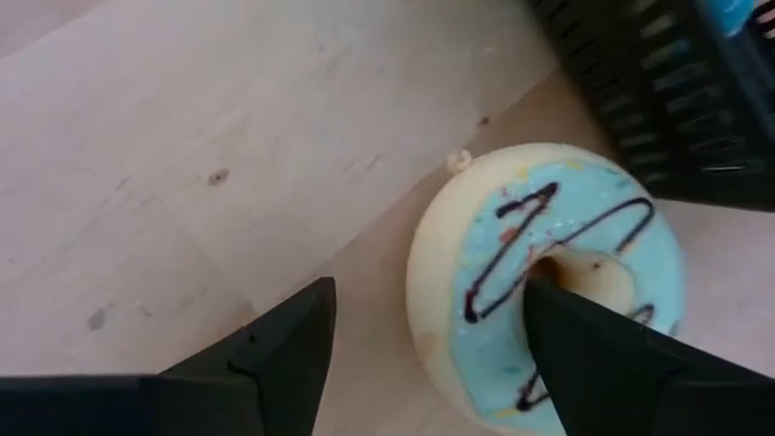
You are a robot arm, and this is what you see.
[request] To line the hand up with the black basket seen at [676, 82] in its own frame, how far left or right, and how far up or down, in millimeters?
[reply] right: 71 millimeters / up: 55 millimeters
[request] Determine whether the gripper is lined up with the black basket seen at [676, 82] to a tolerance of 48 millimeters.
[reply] no
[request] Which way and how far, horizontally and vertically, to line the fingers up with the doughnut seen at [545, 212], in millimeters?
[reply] right: 31 millimeters / up: 22 millimeters
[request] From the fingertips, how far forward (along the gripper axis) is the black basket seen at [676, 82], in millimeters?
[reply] 20 millimeters
